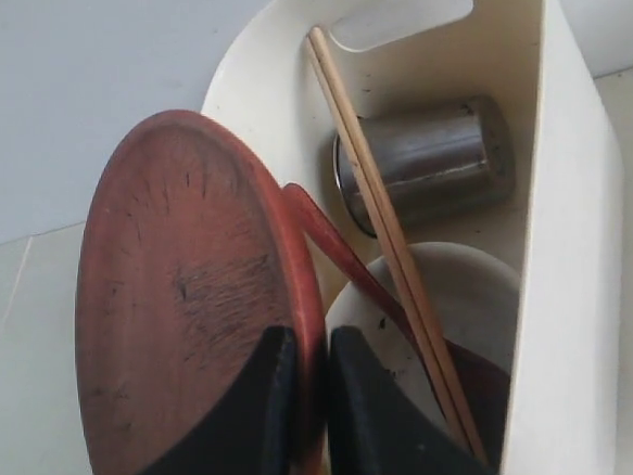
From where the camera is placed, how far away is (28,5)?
11.73 inches

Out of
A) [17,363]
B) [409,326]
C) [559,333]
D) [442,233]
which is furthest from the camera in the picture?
[17,363]

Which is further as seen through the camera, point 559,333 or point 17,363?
point 17,363

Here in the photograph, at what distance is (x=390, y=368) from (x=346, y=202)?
0.315 feet

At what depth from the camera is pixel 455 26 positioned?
25.7 centimetres

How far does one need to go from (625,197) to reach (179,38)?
10.06 inches

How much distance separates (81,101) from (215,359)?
311mm

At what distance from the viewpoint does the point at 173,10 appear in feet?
0.940

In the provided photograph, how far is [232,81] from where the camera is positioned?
28.4 cm

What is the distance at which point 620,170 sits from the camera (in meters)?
0.269

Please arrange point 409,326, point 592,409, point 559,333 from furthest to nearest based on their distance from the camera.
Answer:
point 409,326
point 592,409
point 559,333

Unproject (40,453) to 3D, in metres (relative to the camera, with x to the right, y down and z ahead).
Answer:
(-0.280, 0.219, 0.552)

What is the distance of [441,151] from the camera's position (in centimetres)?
27.8

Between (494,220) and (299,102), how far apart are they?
0.432 ft

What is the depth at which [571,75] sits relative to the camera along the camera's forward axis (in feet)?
0.621

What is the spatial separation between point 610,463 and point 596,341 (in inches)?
2.44

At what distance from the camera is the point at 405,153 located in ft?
0.939

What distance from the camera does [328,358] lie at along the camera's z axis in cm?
10.4

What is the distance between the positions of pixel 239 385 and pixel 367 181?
0.645ft

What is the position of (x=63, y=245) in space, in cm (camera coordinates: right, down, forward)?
(-32.4, 1.0, 68.7)

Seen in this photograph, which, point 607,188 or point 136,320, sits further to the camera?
point 607,188

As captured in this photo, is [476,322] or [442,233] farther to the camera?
[442,233]

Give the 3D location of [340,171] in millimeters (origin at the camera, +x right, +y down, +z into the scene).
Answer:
(13, -37, 297)
